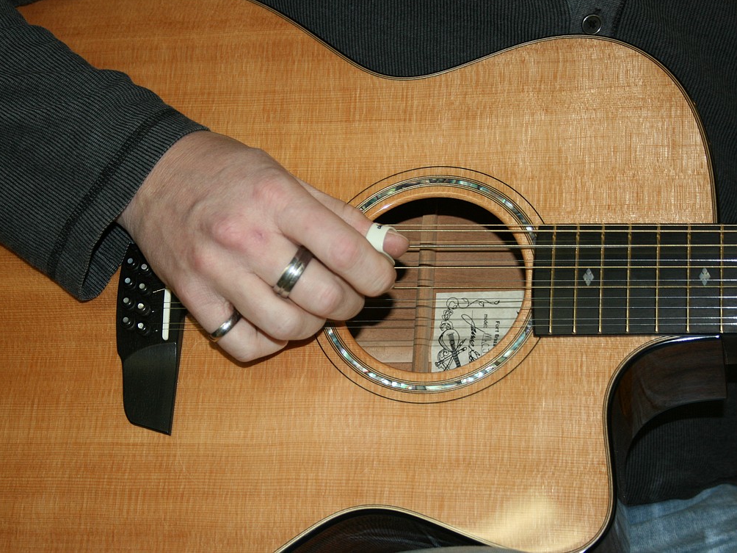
Estimate the distance between the camera and the fret wire at [721, 278]. Answer: 52 cm
How distant is the fret wire at [721, 278] from the point at [111, 26]? Answer: 39 cm
Tell me the distance from the viewpoint to the point at [575, 402]. Answer: 52 cm
Length of the straight line joining the point at [605, 101] and the point at [575, 402]? Answer: 17 cm
From where this photo was taken, how far away is the point at [111, 26]? Answer: 63 cm
Need depth of the point at [477, 38] from the camera. Answer: 59 cm
